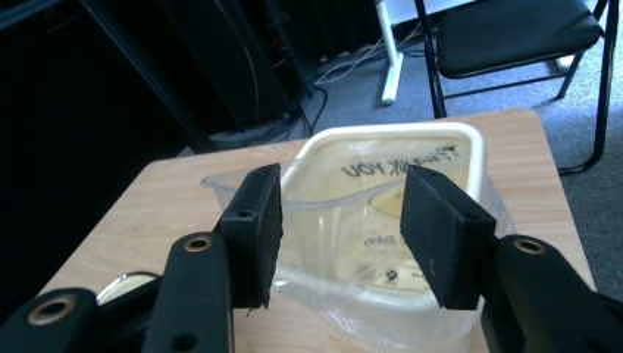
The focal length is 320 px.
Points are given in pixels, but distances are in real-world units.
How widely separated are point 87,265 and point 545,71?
5.645ft

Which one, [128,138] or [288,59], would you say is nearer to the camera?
[128,138]

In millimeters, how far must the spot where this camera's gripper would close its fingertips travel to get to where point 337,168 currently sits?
213

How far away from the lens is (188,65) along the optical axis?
4.926ft

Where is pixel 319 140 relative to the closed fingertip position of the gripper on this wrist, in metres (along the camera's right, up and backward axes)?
(0.000, 0.042, -0.209)

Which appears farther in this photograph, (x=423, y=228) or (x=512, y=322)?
(x=423, y=228)

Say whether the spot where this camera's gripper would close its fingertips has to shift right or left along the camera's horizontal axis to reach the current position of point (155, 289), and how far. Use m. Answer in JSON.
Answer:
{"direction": "left", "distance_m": 0.041}

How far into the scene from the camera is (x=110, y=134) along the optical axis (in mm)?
1446

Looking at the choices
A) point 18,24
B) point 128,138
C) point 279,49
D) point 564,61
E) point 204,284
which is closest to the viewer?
point 204,284

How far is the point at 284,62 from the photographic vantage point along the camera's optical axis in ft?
5.800

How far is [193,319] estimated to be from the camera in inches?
1.93

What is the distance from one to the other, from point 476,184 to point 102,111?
1.616 metres

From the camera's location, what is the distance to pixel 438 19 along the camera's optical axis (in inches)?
75.01

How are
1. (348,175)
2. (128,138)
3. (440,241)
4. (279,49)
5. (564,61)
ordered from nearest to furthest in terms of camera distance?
(440,241), (348,175), (564,61), (128,138), (279,49)

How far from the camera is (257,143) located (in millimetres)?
1818

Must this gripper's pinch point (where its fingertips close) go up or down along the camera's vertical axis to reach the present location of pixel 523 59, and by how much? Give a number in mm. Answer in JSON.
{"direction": "up", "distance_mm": 310}

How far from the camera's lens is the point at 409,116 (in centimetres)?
152.8

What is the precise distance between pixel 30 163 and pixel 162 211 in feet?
2.993

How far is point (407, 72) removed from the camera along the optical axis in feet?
5.932

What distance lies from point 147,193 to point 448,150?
0.635 m

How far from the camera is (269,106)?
1716 millimetres

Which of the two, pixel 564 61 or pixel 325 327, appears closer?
pixel 325 327

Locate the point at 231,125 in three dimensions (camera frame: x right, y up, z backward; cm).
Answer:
(-43.6, 27.6, -175.0)

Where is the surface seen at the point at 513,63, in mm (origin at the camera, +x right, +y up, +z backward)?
(536, 297, -839)

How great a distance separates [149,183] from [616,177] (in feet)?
4.219

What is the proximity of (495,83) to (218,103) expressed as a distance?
132.9 centimetres

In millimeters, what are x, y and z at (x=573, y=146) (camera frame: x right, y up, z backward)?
(871, 99, -1050)
